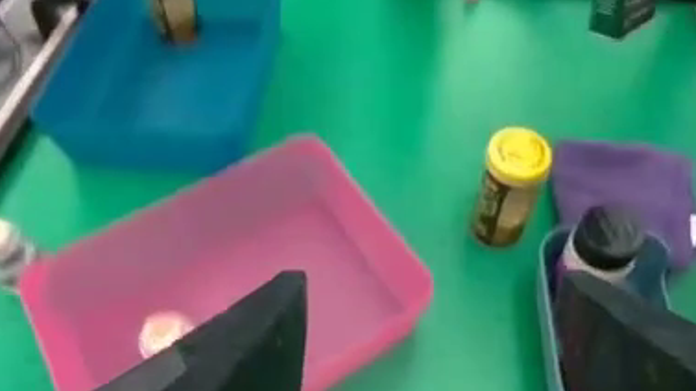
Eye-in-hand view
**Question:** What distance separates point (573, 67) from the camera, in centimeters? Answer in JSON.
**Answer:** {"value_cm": 66.3}

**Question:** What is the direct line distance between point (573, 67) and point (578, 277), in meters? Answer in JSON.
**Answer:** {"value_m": 0.625}

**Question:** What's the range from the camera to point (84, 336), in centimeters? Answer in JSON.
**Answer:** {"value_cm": 48.5}

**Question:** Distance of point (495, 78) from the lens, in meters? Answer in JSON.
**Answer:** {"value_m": 0.655}

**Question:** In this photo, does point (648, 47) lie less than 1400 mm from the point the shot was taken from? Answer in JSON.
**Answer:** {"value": true}

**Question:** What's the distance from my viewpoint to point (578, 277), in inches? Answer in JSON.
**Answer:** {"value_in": 3.9}

